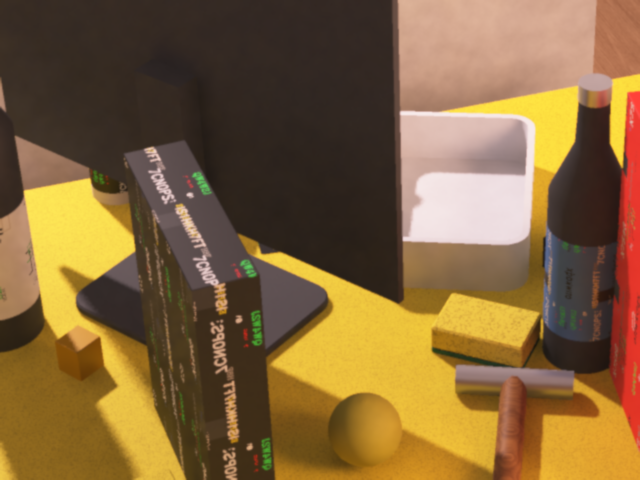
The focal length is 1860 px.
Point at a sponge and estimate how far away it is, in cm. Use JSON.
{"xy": [485, 332], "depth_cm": 178.4}
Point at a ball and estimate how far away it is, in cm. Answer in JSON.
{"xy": [365, 429], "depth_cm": 164.3}
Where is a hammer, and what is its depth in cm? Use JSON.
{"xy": [512, 405], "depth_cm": 170.6}
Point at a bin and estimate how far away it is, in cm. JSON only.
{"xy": [466, 200], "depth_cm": 201.5}
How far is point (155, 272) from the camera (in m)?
1.577
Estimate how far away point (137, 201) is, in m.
1.582
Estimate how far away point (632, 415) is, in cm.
169.7
